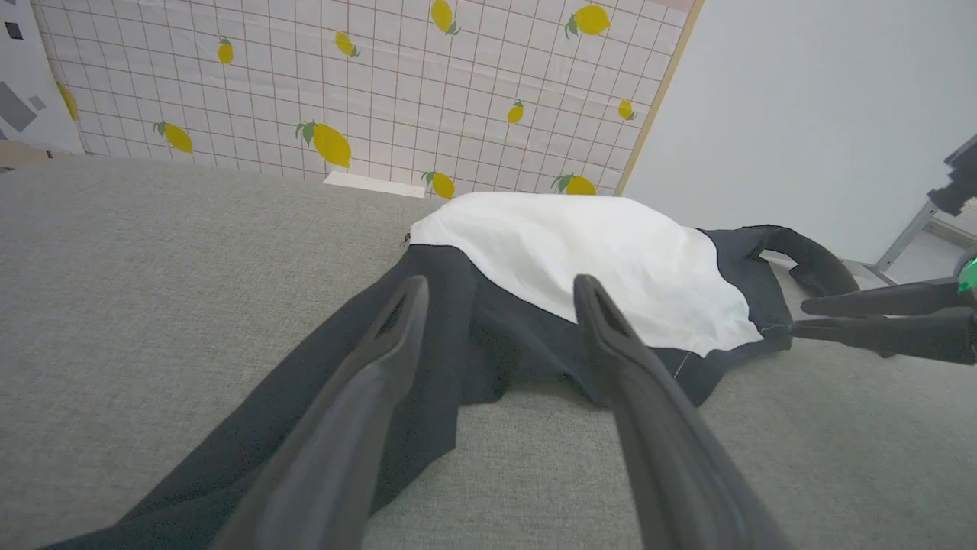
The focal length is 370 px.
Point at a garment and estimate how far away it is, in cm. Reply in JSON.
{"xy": [500, 344], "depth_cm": 21.0}
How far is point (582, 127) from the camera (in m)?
0.81
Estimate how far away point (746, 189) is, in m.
1.09
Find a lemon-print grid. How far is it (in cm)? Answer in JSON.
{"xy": [405, 96], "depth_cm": 77.4}
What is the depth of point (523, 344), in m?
0.20
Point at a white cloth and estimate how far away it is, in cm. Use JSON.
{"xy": [534, 239], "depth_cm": 26.8}
